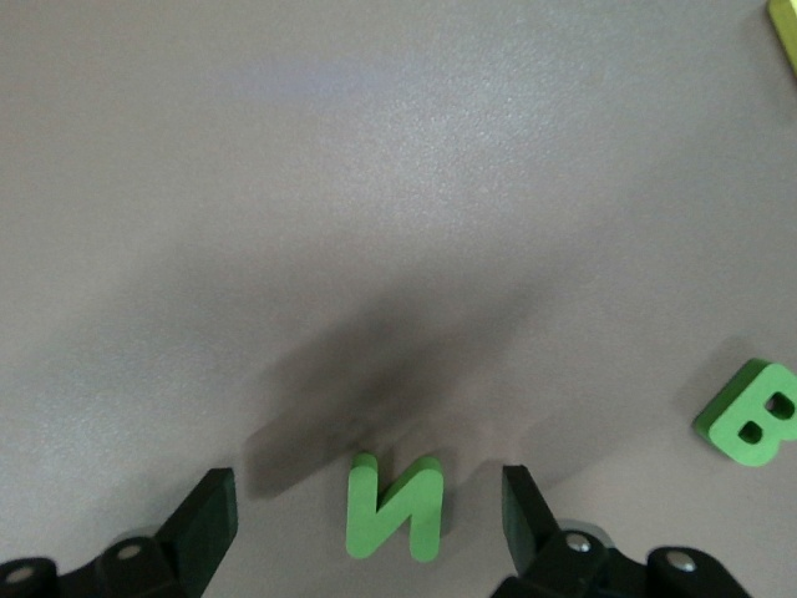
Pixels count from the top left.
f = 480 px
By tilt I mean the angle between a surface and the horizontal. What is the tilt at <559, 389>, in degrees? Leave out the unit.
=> 0
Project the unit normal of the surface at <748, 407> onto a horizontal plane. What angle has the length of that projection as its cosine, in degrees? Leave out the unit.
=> 88
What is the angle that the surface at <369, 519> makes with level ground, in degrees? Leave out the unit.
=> 3
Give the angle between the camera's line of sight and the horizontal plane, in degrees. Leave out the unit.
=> 82
